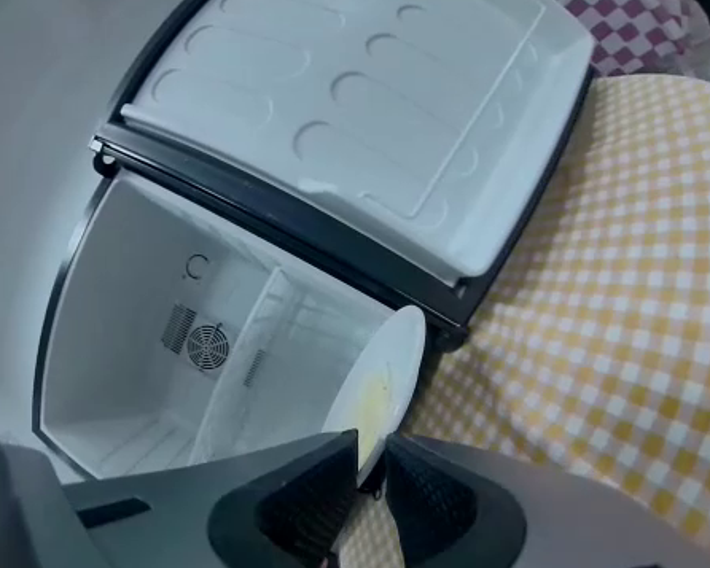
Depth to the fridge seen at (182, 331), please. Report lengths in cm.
40.4 cm.

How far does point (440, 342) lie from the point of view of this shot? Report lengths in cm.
25.6 cm.

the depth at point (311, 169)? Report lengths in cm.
19.0 cm.

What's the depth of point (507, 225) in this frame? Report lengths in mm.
153 mm.

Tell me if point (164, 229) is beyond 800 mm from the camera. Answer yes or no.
No.

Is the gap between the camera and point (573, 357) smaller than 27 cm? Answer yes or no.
Yes.

